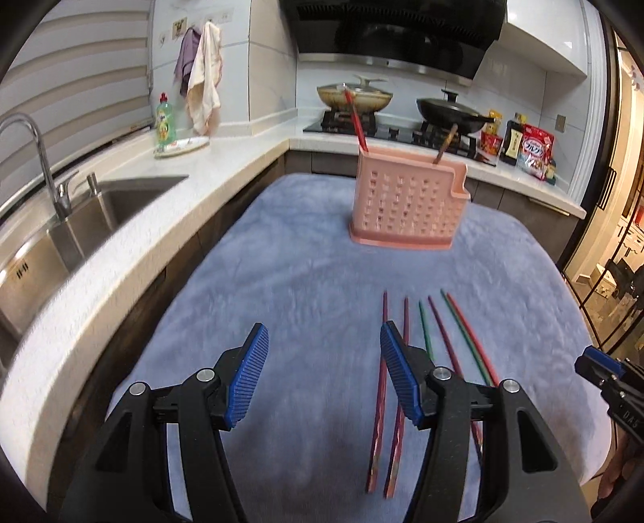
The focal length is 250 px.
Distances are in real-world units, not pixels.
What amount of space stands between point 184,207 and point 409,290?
1.198 feet

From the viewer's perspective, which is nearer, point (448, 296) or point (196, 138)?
point (448, 296)

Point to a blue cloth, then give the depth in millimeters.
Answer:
(281, 281), 316 millimeters

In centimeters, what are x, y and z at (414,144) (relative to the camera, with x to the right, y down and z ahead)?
(33.0, -42.2, 78.1)

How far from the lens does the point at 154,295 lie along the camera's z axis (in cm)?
28.3

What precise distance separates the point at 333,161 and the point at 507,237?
0.574 meters

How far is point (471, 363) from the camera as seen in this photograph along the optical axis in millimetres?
231

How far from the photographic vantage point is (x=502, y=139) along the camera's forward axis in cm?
87.8

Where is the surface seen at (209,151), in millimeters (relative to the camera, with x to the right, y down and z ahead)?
(-332, -319, 618)

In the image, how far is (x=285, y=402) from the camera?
0.652ft

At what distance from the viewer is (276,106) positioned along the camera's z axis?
0.903m

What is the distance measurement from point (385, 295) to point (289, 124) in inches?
36.93

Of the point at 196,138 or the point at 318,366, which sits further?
the point at 196,138

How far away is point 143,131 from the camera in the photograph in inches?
27.60

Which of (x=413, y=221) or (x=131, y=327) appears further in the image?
(x=413, y=221)

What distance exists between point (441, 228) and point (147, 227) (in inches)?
18.22

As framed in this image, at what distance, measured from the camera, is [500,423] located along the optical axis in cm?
4.8

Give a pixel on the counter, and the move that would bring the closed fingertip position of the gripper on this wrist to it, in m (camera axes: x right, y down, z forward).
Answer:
(225,161), offset (-0.237, -0.277, 0.403)

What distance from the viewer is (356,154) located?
2.417ft
